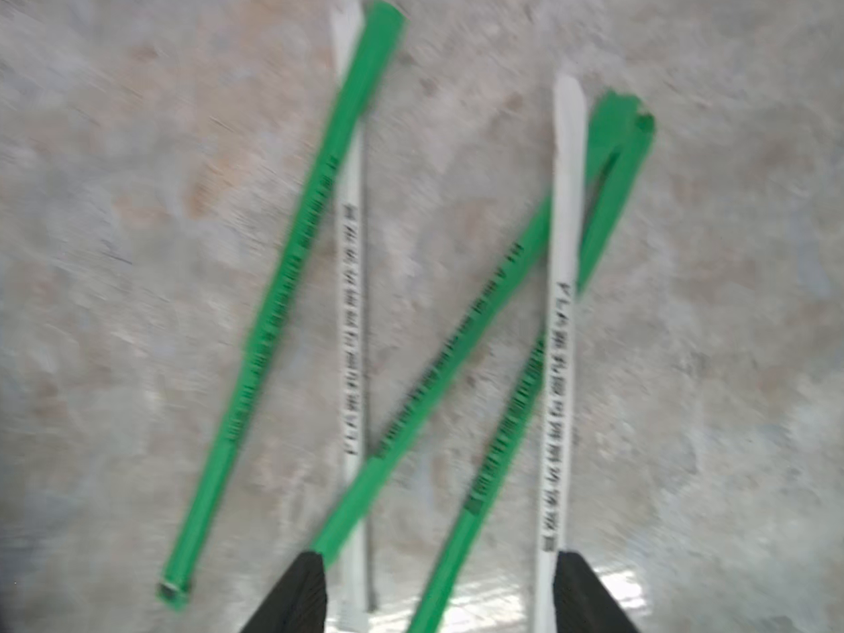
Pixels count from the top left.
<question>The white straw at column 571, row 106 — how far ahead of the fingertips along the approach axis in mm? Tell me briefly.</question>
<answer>Approx. 127 millimetres.</answer>
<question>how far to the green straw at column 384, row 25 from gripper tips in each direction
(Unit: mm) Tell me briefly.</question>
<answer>I'd say 27 millimetres left, 105 millimetres up and 141 millimetres forward.</answer>
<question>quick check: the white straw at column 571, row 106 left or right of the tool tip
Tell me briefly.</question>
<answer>Should be right.</answer>
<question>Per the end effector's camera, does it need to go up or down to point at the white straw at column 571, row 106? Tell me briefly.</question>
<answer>Should be up.</answer>
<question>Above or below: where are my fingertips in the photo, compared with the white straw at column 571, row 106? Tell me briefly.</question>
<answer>The fingertips appear below the white straw at column 571, row 106 in the photo.</answer>
